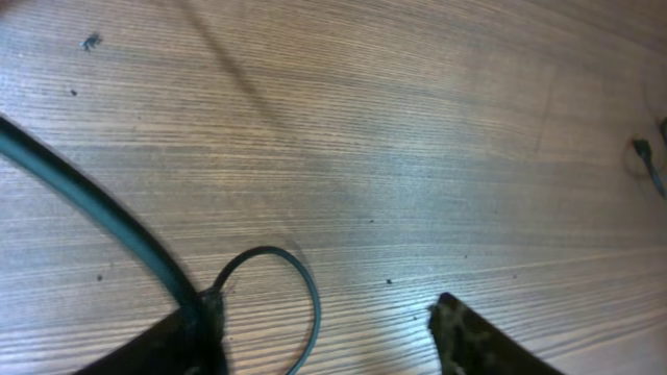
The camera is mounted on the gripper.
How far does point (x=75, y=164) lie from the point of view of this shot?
Measured from the camera, point (x=75, y=164) is 20.9 cm away.
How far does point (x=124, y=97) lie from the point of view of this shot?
Measured from the camera, point (x=124, y=97) is 21.2 cm away.
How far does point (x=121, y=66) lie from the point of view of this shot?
Measured from the camera, point (x=121, y=66) is 20.8 cm away.
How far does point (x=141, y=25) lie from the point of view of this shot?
Measured from the camera, point (x=141, y=25) is 20.8 cm away.
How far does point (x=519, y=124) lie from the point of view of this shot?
Measured from the camera, point (x=519, y=124) is 33.9 cm away.
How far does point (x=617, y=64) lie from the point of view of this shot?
Measured from the camera, point (x=617, y=64) is 37.5 cm away.
